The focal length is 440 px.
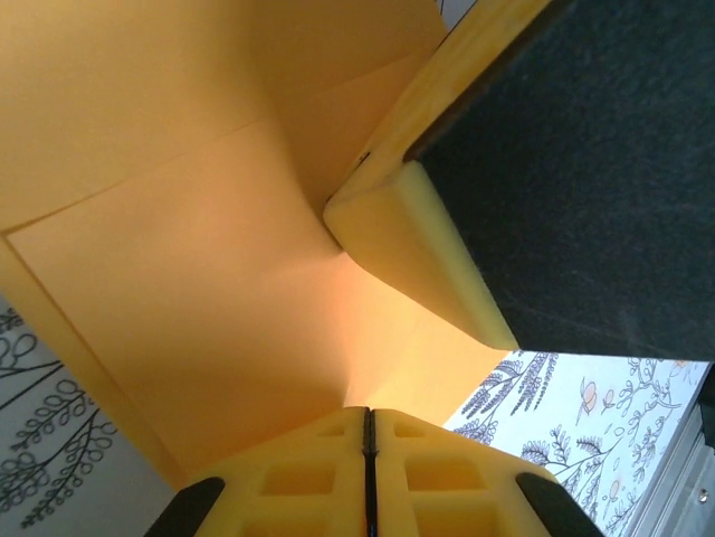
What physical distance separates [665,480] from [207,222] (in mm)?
299

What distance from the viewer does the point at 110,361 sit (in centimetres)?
6.9

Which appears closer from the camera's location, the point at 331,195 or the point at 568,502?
the point at 568,502

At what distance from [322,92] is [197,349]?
5.4 centimetres

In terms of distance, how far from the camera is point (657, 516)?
25.2 cm

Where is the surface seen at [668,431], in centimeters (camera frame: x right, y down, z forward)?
(17.3, 9.1, 24.2)

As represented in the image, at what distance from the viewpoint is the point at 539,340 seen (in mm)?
64

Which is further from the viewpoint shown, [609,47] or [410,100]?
[410,100]

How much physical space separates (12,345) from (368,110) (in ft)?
0.24

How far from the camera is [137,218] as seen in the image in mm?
68

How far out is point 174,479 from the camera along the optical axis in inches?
3.10

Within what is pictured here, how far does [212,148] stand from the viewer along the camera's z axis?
0.242 feet

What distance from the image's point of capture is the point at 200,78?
0.07m

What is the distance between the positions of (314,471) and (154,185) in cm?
5.3

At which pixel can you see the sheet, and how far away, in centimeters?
(191, 270), 7.5 centimeters

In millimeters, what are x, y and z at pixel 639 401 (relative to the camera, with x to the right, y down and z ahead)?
(135, 64, 209)

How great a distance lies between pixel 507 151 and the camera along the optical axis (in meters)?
0.05

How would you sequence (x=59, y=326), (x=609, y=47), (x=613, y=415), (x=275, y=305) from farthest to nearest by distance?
(x=613, y=415) > (x=275, y=305) > (x=59, y=326) > (x=609, y=47)
